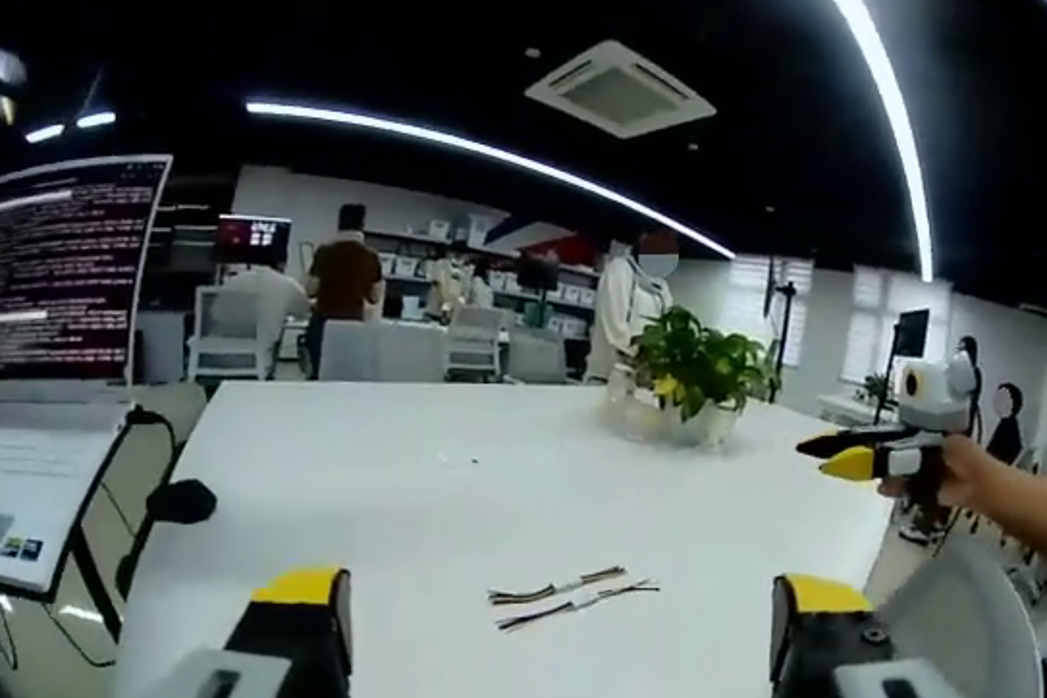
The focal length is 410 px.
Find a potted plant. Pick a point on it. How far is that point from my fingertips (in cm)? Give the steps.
Where the fingertips would meet: pixel (562, 544), depth ≈ 12.4 cm
Potted plant: pixel (700, 371), depth ≈ 92.0 cm
Ahead = object depth - fingertip depth = 92.0 - 12.4 = 79.6 cm
Right of the fingertips ≈ 30.7 cm
Down from the fingertips ≈ -8.9 cm
Straight-line distance = √(ahead² + right² + down²) = √(79.6² + 30.7² + (-8.9)²) = 85.8 cm
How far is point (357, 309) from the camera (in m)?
2.261
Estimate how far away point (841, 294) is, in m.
4.500
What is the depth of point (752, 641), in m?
0.310
